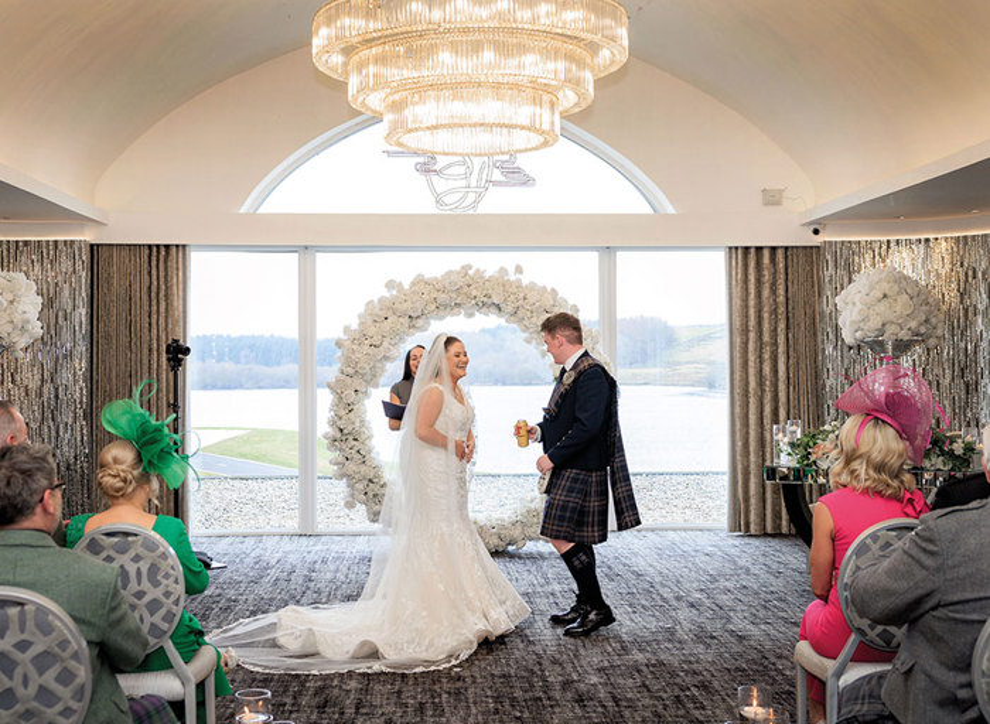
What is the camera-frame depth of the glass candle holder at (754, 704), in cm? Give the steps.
Edges: (754, 684), (754, 723)
Physical size parallel to the image plane: about 11.3 cm
Size in the image = 723 - 684 = 39 px
Focal length: about 1010 px
Distance = focal length * physical size / size in the image = 1010 * 11.3 / 39 = 292.6 cm
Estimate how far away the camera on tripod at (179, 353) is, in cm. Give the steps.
Edges: (175, 337), (175, 372)
Physical size parallel to the image plane: about 25.2 cm
Size in the image = 372 - 337 = 35 px
Distance = focal length * physical size / size in the image = 1010 * 25.2 / 35 = 727.2 cm
